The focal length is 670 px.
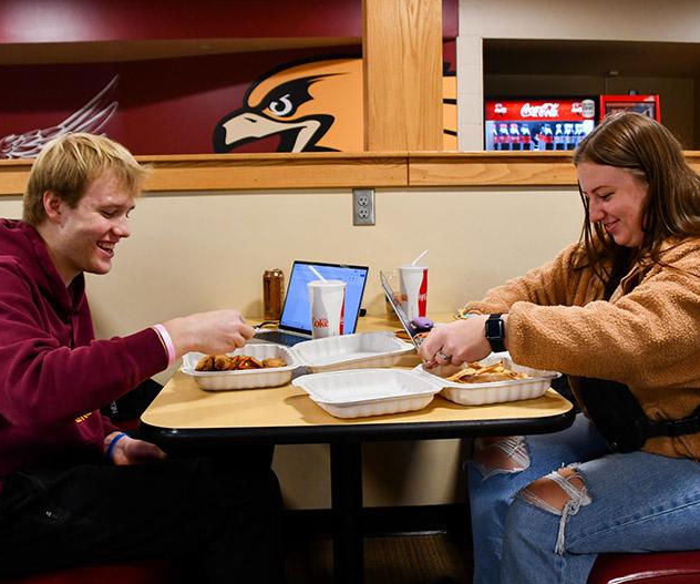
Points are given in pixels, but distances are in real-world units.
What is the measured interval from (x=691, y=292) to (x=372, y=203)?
116 centimetres

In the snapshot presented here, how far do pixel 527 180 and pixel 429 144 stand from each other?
34 centimetres

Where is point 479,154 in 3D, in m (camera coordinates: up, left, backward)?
(0.44, -0.41, -2.14)

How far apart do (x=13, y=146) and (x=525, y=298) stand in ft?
17.2

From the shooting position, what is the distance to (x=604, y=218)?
53.8 inches

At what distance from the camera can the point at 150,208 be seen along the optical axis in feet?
6.90

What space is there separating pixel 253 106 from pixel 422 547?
4131 millimetres

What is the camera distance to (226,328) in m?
1.19

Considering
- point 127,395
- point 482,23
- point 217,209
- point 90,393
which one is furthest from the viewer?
point 482,23

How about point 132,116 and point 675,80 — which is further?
point 675,80

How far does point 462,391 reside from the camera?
1.13m

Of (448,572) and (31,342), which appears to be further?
(448,572)

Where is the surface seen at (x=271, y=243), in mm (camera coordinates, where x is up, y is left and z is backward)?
(155, 248, -2130)

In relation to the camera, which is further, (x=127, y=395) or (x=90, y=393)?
(x=127, y=395)

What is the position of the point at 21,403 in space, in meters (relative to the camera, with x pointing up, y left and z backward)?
(-0.16, 0.48, -0.99)

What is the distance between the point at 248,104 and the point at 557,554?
15.9 feet

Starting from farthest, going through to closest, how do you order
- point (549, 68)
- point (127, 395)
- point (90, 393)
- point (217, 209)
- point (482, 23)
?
point (549, 68) > point (482, 23) > point (217, 209) > point (127, 395) > point (90, 393)

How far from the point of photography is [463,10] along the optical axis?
5016 millimetres

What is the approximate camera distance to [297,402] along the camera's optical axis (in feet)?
3.84

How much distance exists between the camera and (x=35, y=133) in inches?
221

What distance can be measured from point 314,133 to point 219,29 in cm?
104

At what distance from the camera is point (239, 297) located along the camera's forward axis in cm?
214

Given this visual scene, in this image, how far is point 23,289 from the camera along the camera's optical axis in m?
1.12
